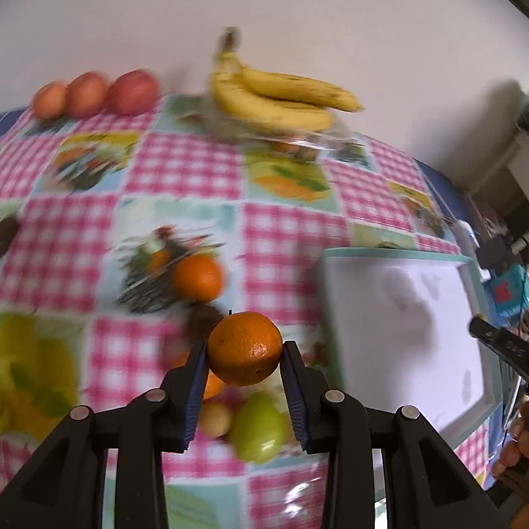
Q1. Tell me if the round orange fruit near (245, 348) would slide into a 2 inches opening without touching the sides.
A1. yes

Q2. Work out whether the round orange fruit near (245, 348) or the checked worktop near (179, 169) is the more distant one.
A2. the checked worktop

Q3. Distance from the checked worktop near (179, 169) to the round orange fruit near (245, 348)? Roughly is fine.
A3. 0.23 meters

